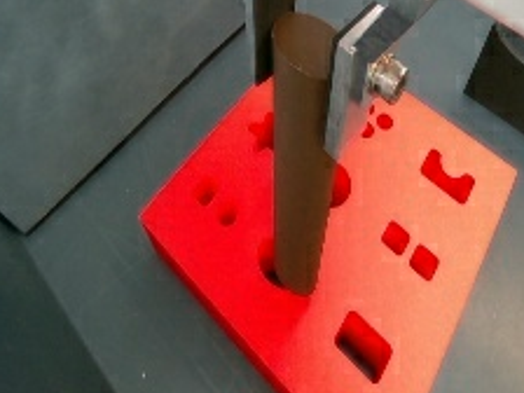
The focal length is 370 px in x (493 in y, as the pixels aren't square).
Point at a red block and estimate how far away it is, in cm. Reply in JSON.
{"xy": [335, 373], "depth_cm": 24.6}
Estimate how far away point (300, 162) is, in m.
0.164
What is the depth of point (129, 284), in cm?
32.4
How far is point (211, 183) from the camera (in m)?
0.318
